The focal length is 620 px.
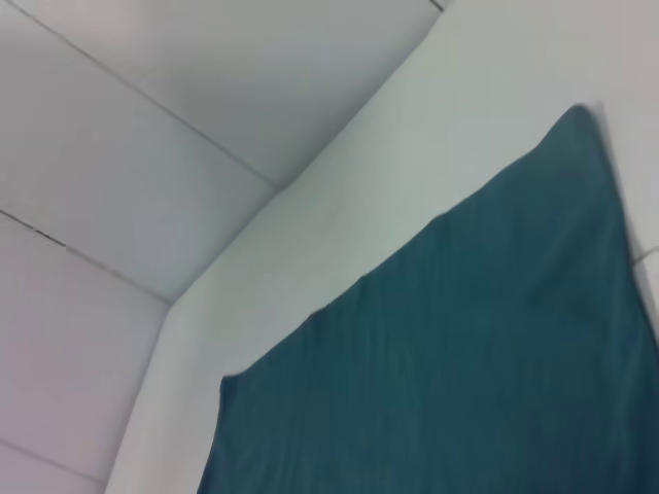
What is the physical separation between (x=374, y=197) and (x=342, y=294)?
136 millimetres

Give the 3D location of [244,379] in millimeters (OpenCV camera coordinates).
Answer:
(-112, 161, 768)

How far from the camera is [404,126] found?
2.537 ft

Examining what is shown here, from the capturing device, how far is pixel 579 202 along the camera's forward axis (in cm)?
43.2

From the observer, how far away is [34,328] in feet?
3.619

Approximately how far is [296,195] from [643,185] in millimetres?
662

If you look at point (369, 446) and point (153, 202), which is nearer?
point (369, 446)

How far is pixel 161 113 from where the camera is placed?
3.323ft

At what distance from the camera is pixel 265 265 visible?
942 mm

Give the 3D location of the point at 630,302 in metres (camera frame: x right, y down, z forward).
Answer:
(0.166, 0.030, 0.354)

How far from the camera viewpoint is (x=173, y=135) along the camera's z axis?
3.407ft

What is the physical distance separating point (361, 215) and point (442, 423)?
13.59 inches

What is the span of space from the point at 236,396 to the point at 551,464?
19.22 inches

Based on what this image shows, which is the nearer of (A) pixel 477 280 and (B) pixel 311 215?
(A) pixel 477 280

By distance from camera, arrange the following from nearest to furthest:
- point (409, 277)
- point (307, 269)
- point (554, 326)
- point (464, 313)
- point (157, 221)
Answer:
1. point (554, 326)
2. point (464, 313)
3. point (409, 277)
4. point (307, 269)
5. point (157, 221)

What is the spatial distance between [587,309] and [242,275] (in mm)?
704

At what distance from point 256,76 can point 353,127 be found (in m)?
0.168

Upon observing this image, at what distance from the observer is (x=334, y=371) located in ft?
1.945

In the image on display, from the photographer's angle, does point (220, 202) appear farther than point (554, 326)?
Yes

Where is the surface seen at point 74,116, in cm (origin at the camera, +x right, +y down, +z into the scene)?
(-42.8, -21.6, 103.2)

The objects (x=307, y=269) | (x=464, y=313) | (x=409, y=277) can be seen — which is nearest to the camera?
(x=464, y=313)

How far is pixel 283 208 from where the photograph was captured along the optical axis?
3.342 feet

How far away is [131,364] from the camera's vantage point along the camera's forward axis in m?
1.184
